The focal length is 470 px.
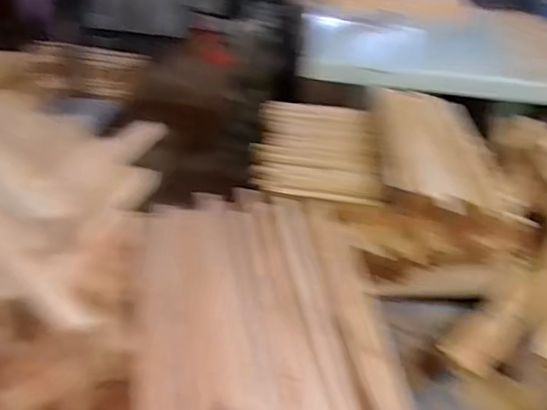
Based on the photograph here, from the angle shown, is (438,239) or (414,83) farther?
(414,83)

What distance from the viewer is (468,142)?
1.121 metres

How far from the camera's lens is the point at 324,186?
937 millimetres

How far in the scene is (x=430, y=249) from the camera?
90.6 cm

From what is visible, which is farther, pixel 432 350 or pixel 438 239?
pixel 438 239

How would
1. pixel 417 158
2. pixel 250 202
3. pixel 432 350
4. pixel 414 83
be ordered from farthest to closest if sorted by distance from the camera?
pixel 414 83, pixel 417 158, pixel 250 202, pixel 432 350

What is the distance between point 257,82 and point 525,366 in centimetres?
187.1

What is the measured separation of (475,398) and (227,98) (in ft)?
6.270

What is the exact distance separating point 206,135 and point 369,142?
1.489m

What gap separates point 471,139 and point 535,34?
87.0 centimetres

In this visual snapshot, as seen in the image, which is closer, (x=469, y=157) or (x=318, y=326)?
(x=318, y=326)

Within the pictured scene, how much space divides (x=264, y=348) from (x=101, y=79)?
1.852 m

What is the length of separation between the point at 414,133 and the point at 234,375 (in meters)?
0.731

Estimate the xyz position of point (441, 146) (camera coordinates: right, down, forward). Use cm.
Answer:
(37.8, -13.2, 106.0)

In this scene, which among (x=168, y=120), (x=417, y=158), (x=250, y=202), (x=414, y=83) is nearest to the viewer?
(x=250, y=202)

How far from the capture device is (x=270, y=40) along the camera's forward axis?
223.8 centimetres

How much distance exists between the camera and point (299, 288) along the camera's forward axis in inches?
28.20

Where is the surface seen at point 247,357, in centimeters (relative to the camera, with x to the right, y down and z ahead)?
(-3.3, 19.4, 60.0)

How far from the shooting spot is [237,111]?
7.911 feet

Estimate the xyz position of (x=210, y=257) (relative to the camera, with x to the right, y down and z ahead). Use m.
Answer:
(-0.099, 0.083, 0.742)

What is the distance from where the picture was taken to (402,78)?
1.379 metres

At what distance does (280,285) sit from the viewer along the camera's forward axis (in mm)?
715

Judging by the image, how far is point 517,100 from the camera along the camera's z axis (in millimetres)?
1314
